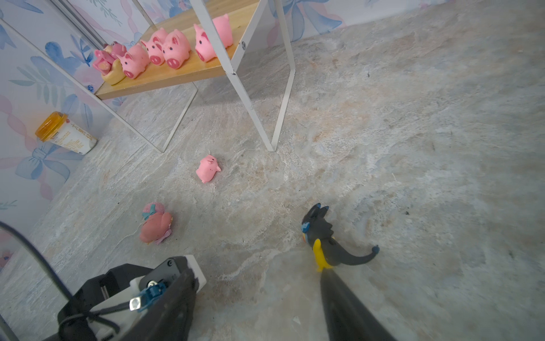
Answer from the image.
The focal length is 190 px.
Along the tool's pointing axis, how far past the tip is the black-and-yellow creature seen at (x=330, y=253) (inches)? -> 3
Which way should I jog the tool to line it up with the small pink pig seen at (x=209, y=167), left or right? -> left
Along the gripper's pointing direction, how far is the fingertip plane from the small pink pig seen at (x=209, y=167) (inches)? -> 10
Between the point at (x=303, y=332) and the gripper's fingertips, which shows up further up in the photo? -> The gripper's fingertips.
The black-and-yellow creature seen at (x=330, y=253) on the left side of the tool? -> No.
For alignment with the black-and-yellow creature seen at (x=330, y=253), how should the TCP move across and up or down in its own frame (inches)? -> right 3, then down 3
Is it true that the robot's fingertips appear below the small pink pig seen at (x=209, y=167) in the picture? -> Yes.
